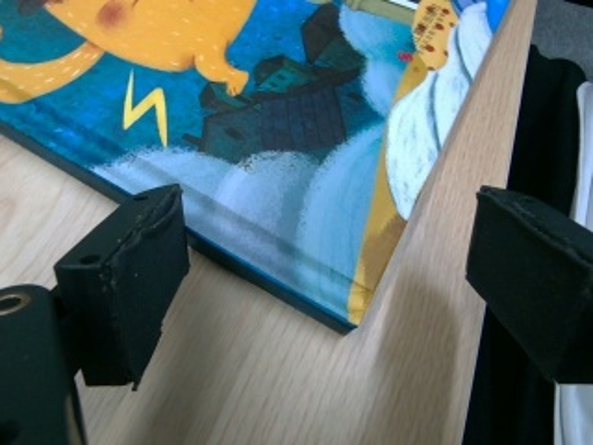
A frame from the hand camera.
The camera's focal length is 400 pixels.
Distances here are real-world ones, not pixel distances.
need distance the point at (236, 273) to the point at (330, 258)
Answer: About 0.026 m apart.
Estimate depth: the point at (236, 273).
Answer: Approximately 0.106 m.
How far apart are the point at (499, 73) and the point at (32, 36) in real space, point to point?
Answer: It comes to 0.168 m.
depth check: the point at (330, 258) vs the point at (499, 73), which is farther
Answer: My answer is the point at (499, 73).
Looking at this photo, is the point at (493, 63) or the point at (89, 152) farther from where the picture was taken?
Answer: The point at (493, 63) is deeper.
